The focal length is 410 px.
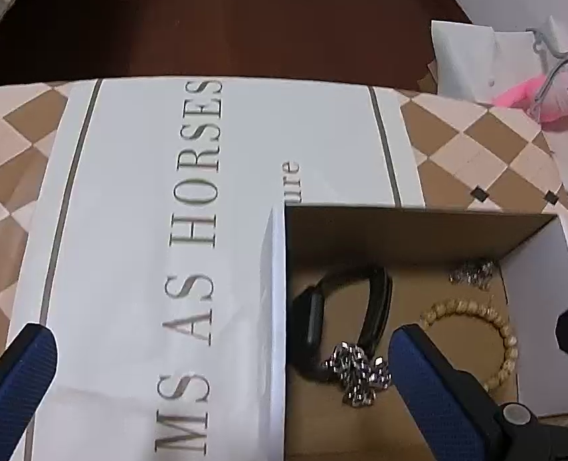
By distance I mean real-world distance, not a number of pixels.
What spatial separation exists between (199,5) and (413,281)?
1.091 metres

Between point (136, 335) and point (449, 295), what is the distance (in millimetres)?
199

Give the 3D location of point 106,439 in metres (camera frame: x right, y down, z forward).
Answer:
(-0.093, 0.118, 0.190)

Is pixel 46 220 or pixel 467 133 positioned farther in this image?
pixel 467 133

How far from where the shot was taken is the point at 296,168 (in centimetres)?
28.4

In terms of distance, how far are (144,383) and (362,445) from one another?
129mm

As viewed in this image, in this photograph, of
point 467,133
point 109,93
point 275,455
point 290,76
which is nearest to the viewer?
point 275,455

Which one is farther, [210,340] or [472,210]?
[210,340]

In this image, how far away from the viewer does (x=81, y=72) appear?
2.878ft

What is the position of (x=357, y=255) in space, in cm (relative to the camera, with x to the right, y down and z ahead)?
(4.3, 1.5, 23.9)

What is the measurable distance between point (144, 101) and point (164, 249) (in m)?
0.126

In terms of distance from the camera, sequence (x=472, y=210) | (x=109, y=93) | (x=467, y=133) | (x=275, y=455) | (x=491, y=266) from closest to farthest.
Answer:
(x=275, y=455) → (x=472, y=210) → (x=491, y=266) → (x=109, y=93) → (x=467, y=133)

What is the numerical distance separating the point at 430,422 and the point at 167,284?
18.1 cm

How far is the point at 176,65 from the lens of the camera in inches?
36.31

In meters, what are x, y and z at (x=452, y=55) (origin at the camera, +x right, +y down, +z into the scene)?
(0.375, -0.365, 0.772)

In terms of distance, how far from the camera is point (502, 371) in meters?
0.231

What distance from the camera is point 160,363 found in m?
0.214

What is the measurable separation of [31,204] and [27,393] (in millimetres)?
203

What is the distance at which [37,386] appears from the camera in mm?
87

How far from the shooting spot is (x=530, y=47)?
2.538 feet

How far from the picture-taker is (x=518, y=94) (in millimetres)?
710

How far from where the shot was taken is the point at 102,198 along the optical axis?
0.252 meters
